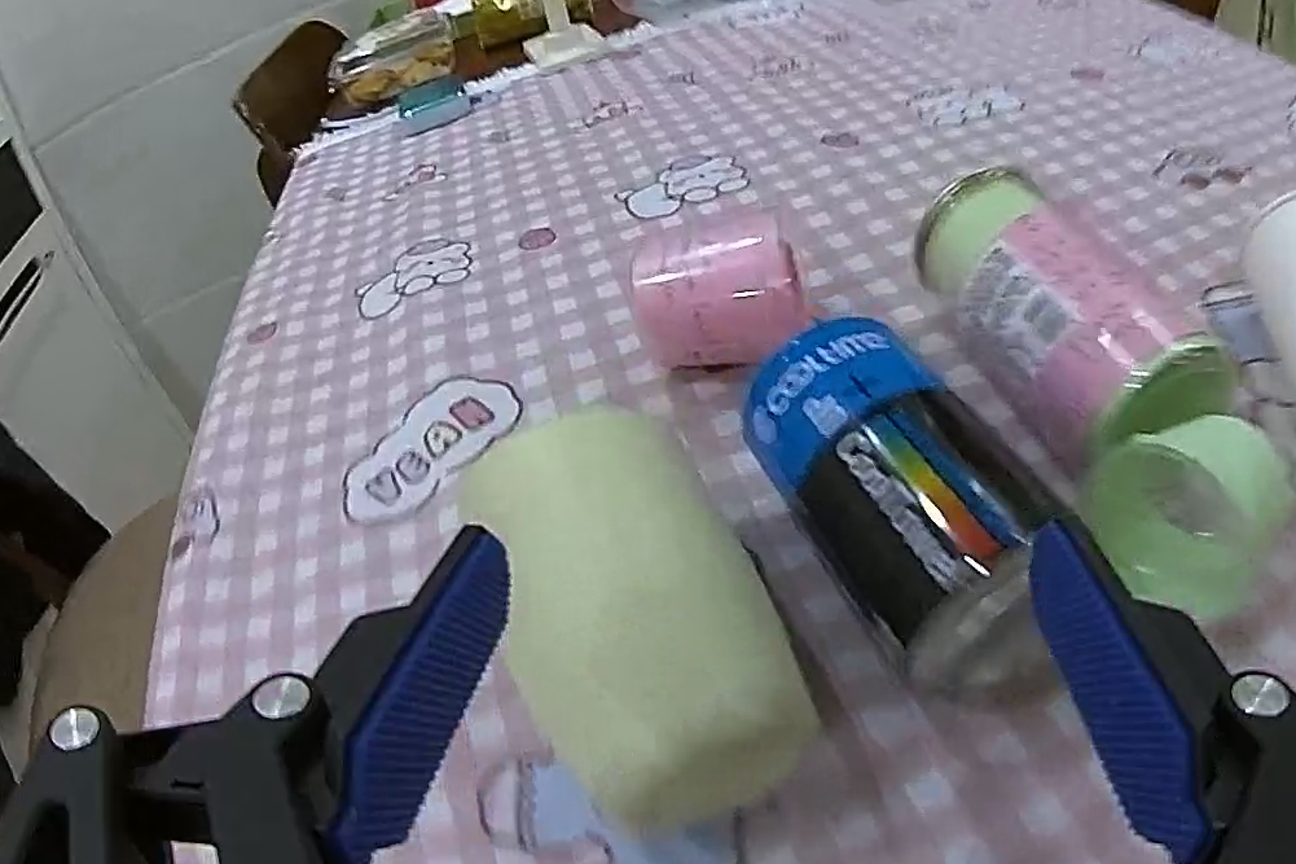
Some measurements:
Query: Work out how far the pink cup seen at [711, 288] is from the camera's viewpoint. Use metres.
Result: 0.313
Query: distance from the pink cup seen at [711, 288] to the green cup seen at [1186, 509]? Use metres.
Result: 0.192
Query: Would you mind estimating how wide the pink cup seen at [711, 288] is? Use metres.
Result: 0.069
